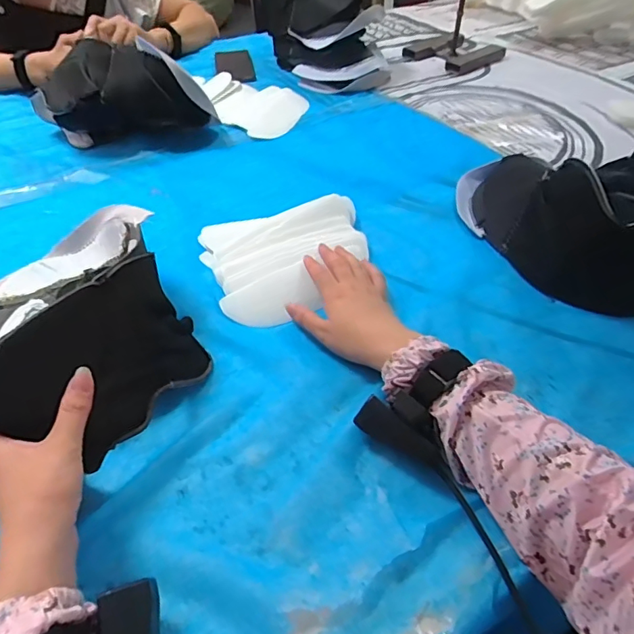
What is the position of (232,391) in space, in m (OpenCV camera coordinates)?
(-0.078, 0.069, 0.453)

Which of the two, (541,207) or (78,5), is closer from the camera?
(541,207)

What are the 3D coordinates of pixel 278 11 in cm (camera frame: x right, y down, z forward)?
(-7.3, -58.1, 92.6)

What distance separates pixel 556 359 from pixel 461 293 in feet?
0.388

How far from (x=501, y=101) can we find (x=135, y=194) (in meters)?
0.629

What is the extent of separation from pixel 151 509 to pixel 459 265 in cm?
40.5

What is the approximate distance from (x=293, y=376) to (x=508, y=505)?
0.209 metres

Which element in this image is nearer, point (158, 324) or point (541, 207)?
point (158, 324)

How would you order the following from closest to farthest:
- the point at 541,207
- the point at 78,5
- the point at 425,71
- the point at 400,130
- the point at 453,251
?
the point at 541,207, the point at 453,251, the point at 400,130, the point at 425,71, the point at 78,5

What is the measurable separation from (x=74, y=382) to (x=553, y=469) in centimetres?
34.1

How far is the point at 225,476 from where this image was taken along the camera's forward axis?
0.394 metres

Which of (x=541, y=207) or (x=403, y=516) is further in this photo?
(x=541, y=207)

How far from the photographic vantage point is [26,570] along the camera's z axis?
11.02 inches

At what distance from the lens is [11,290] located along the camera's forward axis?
0.483 meters

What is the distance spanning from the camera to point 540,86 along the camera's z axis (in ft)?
2.813

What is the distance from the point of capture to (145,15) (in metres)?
1.076

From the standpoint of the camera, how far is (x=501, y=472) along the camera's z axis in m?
0.352

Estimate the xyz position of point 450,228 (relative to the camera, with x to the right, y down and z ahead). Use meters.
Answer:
(0.169, -0.112, 0.615)

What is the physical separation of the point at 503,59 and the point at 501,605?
3.215 feet

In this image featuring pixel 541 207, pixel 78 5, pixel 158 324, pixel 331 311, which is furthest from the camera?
pixel 78 5

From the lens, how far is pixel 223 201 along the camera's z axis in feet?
2.166

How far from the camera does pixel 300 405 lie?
0.436 meters

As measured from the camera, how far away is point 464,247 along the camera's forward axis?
23.20 inches
